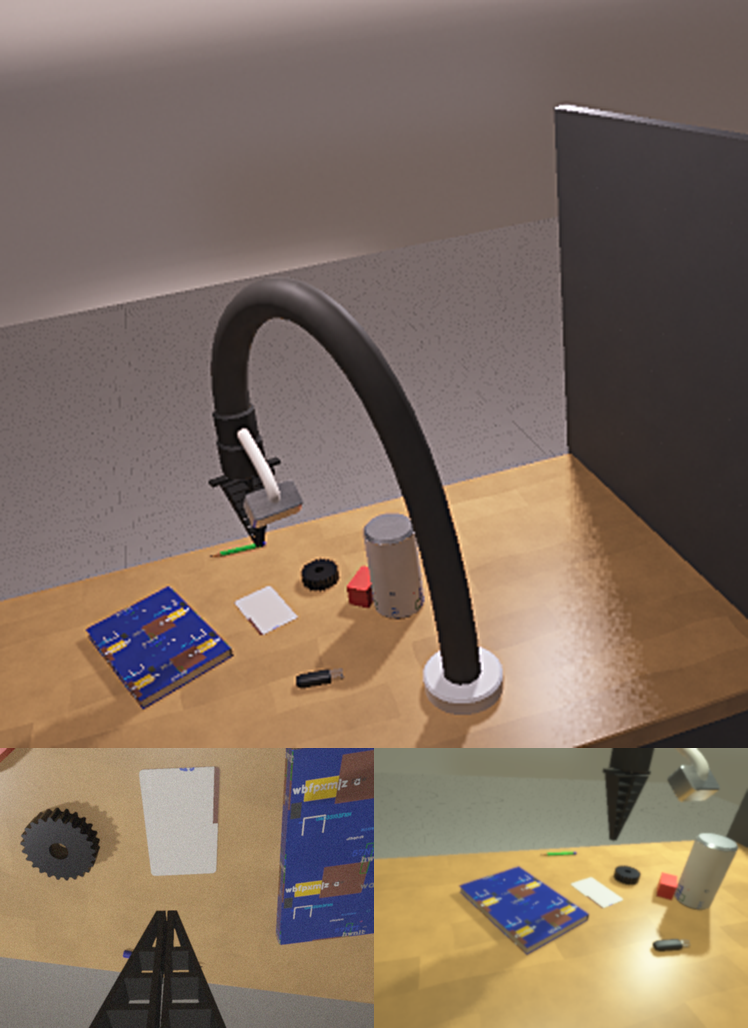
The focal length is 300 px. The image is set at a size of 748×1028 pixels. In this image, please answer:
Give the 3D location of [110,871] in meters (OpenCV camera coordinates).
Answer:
(-0.063, -0.014, 0.248)

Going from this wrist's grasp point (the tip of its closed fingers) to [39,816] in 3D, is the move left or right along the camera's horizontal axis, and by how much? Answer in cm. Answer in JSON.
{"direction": "left", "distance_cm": 9.3}

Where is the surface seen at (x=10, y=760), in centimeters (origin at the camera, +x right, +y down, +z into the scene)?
(-11.3, -8.2, 19.3)

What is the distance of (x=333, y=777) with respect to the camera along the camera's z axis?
0.640 feet

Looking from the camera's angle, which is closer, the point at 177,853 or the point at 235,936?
the point at 177,853

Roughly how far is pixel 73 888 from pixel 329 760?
21.4 cm

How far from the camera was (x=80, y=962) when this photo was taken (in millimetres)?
316

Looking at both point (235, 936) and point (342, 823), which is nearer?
point (342, 823)

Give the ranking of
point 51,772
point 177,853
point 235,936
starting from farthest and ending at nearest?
1. point 235,936
2. point 177,853
3. point 51,772

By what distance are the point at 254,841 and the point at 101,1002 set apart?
6.017 ft

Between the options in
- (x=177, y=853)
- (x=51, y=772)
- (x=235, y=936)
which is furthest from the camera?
(x=235, y=936)

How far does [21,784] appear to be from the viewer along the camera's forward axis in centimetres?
20.3

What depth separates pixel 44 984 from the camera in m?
1.689

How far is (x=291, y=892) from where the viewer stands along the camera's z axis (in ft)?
0.827

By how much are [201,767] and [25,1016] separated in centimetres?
215.4

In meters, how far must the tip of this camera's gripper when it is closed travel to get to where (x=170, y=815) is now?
0.101

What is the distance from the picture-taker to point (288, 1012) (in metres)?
1.973

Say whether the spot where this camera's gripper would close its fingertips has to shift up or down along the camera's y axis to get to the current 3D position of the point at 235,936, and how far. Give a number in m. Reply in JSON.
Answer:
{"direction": "down", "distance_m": 0.035}

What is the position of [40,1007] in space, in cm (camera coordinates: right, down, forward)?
(-88.9, 72.9, 182.7)

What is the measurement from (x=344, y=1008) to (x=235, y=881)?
2131mm

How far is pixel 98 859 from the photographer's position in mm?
241

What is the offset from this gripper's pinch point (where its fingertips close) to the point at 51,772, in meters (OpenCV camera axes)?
(-0.080, -0.090, 0.056)

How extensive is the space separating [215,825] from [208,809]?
0.014 meters

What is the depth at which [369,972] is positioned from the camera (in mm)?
346

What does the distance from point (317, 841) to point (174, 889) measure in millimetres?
120

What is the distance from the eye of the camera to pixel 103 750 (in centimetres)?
19.2
